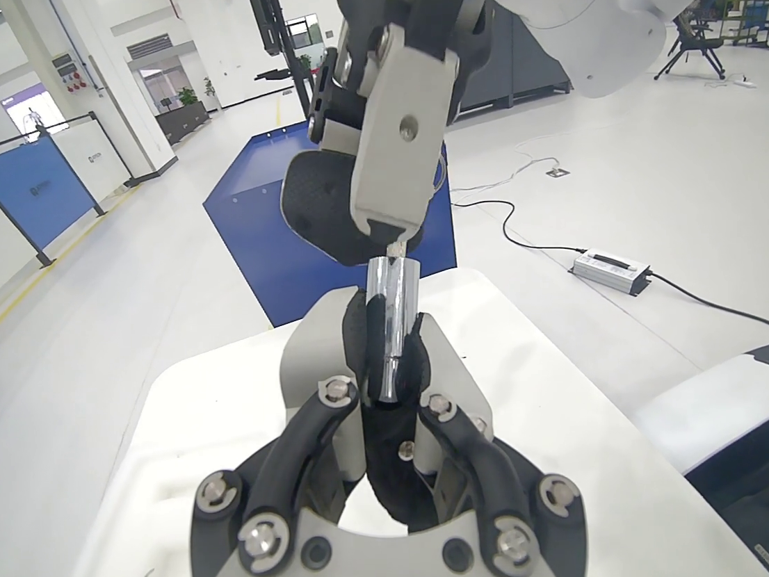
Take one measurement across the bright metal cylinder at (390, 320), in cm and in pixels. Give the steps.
Real span ≈ 4.8 cm
Opposite edges: (386, 401), (394, 257)
Apparent span = √((394 - 386)² + (401 - 257)²) = 144 px
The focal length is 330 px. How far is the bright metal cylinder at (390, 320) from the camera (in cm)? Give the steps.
Distance = focal length × real span / apparent span = 330 × 4.8 / 144 = 11.0 cm
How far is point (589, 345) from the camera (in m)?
1.196
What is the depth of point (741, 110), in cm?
256.7
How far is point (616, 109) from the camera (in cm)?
318.5
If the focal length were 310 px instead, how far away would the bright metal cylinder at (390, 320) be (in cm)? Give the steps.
Distance = focal length × real span / apparent span = 310 × 4.8 / 144 = 10.3 cm
